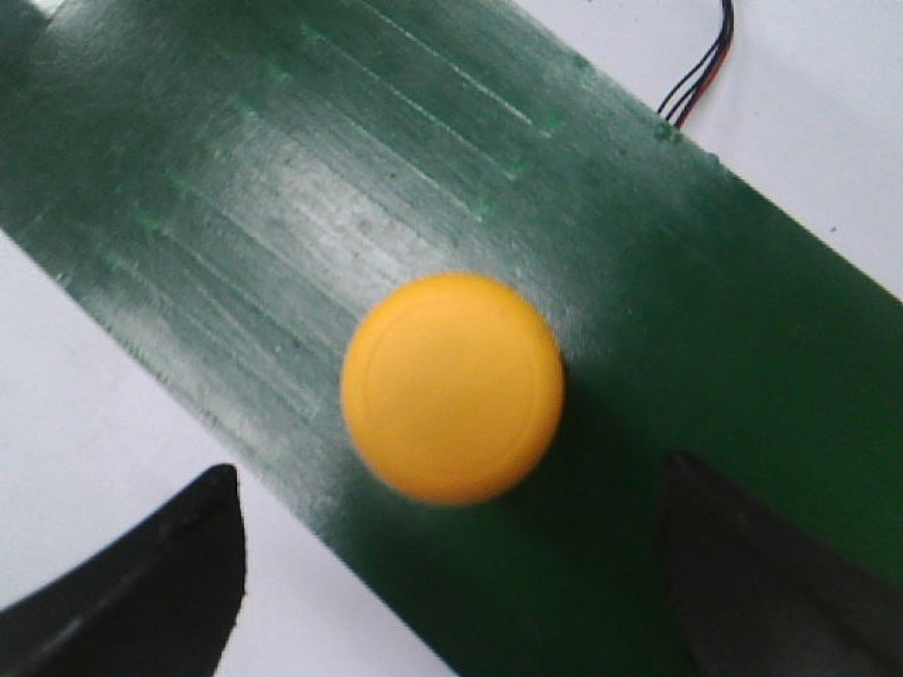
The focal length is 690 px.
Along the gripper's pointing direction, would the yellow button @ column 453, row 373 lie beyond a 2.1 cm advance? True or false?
false
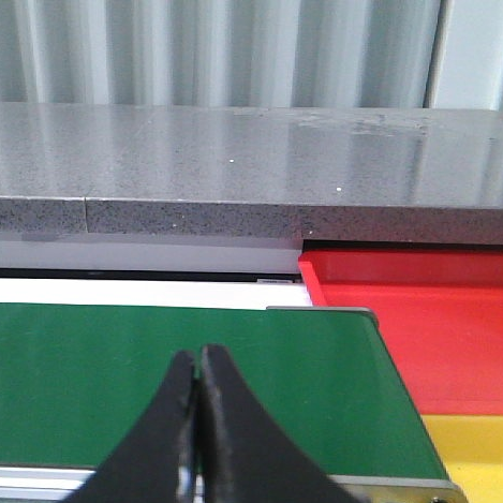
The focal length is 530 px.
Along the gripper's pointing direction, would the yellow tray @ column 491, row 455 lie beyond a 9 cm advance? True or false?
true
